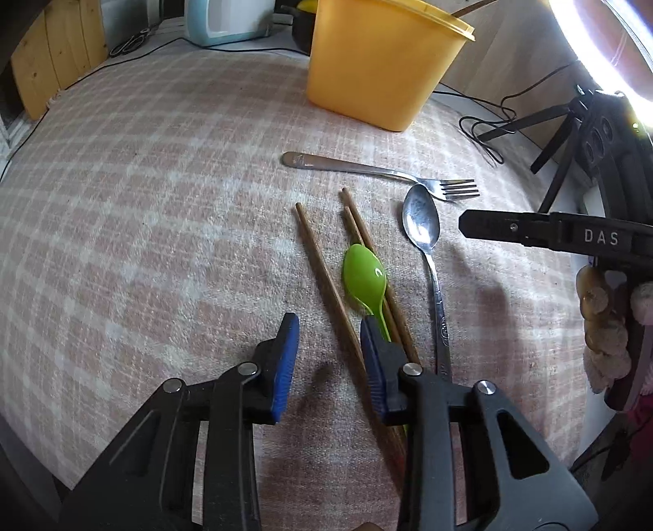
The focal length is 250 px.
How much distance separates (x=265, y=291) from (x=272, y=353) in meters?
0.061

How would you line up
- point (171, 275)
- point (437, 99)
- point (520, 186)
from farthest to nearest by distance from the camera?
point (437, 99) > point (520, 186) > point (171, 275)

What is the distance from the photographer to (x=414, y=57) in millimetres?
149

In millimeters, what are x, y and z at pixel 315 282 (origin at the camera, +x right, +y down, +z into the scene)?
(-7, 14, 148)

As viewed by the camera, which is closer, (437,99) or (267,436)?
(267,436)

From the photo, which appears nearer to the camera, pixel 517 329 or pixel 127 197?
pixel 127 197

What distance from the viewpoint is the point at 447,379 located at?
0.137 m

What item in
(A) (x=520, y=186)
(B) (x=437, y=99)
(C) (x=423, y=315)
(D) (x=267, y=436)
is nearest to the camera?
(D) (x=267, y=436)

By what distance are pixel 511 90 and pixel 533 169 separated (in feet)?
0.673

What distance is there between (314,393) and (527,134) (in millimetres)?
674

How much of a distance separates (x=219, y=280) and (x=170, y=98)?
0.225 meters

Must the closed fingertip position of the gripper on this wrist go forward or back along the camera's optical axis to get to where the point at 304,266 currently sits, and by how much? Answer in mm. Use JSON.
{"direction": "forward", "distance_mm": 20}

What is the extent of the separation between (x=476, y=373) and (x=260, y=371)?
0.154m

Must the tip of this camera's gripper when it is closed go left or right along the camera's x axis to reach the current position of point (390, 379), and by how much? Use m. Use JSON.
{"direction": "right", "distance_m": 0.020}

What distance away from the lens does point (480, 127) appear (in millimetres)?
315

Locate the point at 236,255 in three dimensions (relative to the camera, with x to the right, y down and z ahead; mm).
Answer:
(-55, -2, 144)

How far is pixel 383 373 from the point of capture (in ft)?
0.242

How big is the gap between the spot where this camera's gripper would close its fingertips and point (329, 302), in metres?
0.017

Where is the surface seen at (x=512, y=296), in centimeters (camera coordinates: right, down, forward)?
(16.6, 3.4, 18.0)

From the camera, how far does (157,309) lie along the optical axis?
119mm

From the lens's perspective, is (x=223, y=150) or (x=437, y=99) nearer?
(x=223, y=150)

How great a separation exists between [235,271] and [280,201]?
0.188ft

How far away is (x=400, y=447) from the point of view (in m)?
0.113

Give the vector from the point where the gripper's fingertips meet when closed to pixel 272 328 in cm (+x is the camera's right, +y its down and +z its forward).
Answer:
(-3.0, 0.3, 0.1)

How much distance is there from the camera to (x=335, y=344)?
0.136m

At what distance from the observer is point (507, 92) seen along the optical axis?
1.115ft

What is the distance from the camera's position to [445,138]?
25.8 cm
